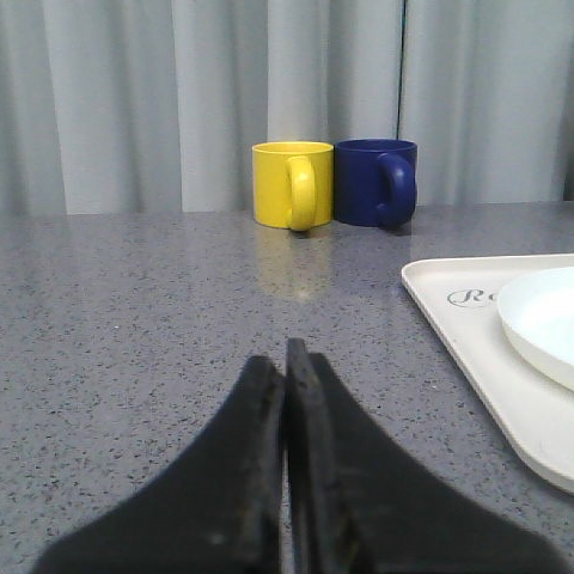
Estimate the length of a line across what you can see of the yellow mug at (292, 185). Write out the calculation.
True span ≈ 8.3 cm
Edges: (254, 185), (331, 185)
Span in the image = 331 - 254 = 77 px
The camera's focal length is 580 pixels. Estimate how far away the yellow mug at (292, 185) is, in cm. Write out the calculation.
Distance = focal length · true span / span in the image = 580 · 8.3 / 77 = 62.5 cm
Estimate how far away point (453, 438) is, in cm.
27.3
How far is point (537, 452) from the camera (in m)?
0.243
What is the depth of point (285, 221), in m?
0.616
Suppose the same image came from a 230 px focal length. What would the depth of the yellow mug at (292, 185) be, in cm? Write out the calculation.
Distance = focal length · true span / span in the image = 230 · 8.3 / 77 = 24.8 cm
